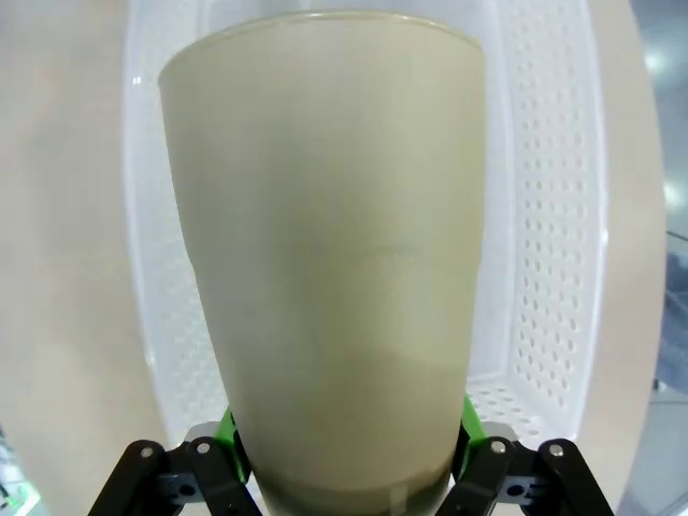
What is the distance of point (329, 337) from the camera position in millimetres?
73

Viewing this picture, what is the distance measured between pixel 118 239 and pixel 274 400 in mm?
180

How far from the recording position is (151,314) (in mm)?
218

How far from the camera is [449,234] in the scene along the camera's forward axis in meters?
0.074

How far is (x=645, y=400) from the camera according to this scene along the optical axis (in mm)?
271

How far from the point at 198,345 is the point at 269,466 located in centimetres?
14.7

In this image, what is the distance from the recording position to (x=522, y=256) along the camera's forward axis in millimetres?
224

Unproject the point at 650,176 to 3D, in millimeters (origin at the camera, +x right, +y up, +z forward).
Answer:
(230, 74, 224)

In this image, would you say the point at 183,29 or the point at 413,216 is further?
the point at 183,29

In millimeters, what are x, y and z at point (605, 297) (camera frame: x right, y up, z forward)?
(190, -16, 241)

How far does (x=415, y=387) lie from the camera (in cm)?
8.2

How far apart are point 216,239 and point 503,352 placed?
0.223 metres

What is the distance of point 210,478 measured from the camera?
8.5 cm

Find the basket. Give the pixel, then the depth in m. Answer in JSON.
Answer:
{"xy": [539, 215], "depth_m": 0.204}

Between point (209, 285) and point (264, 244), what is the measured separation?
2.0cm

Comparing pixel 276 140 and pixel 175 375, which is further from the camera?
pixel 175 375

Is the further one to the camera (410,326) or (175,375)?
(175,375)

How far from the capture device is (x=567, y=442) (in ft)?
0.301
